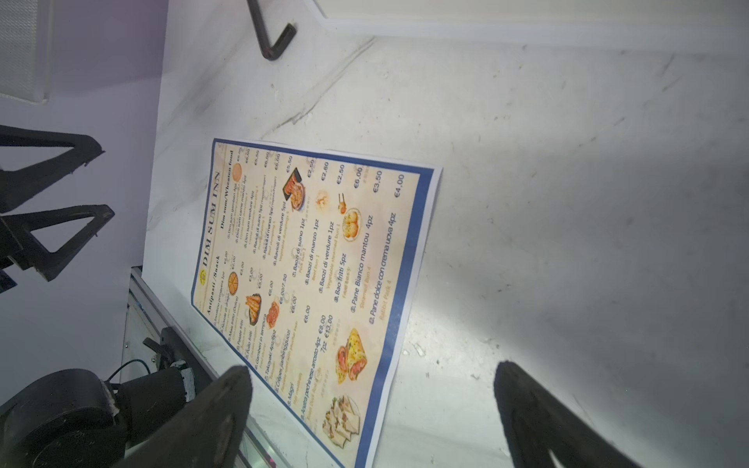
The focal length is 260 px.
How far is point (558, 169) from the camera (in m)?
0.120
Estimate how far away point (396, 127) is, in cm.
17.1
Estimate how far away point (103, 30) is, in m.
0.402
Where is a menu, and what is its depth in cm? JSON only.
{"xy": [316, 225], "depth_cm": 21.0}
